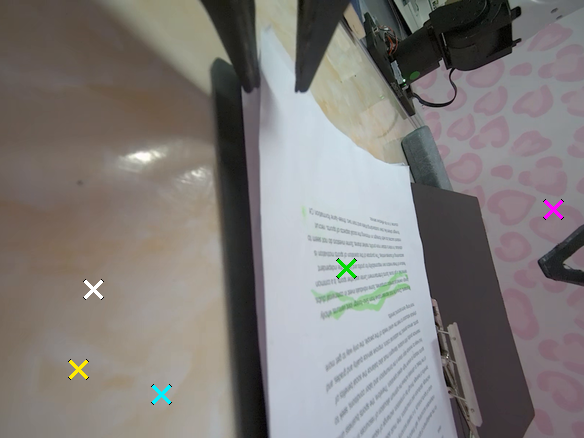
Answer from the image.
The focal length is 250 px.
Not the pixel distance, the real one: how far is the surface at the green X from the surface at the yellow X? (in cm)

10.8 cm

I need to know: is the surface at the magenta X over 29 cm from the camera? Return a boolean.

true

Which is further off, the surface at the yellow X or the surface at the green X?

the surface at the green X

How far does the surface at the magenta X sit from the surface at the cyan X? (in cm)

72.3 cm

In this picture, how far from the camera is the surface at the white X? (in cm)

5.3 cm

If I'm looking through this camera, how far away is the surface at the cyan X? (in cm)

5.9 cm

